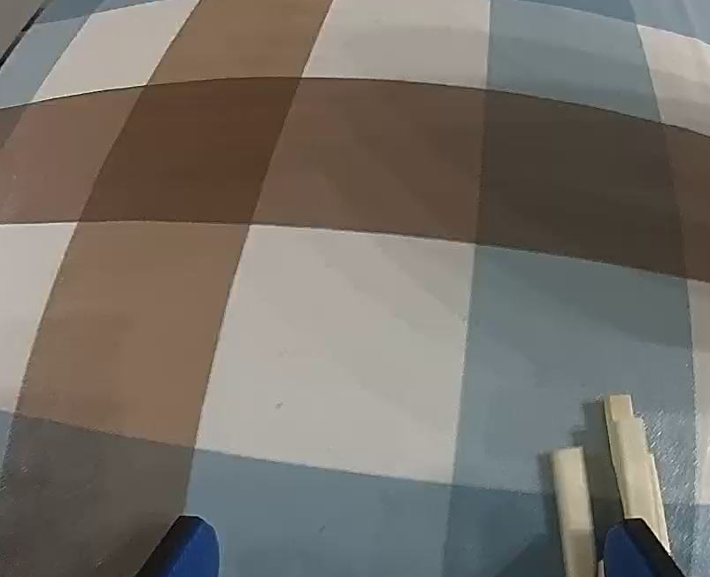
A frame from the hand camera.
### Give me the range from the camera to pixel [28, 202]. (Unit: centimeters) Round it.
About 17 centimeters from the camera.

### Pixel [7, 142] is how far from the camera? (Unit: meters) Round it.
It's about 0.19 meters away.

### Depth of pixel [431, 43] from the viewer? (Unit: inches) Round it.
Pixel [431, 43] sits about 7 inches away.

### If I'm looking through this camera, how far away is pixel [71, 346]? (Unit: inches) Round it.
The camera is 6 inches from pixel [71, 346].

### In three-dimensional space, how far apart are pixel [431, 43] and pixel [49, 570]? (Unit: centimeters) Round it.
20 centimeters or so.

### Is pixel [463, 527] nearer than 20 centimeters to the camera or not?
Yes

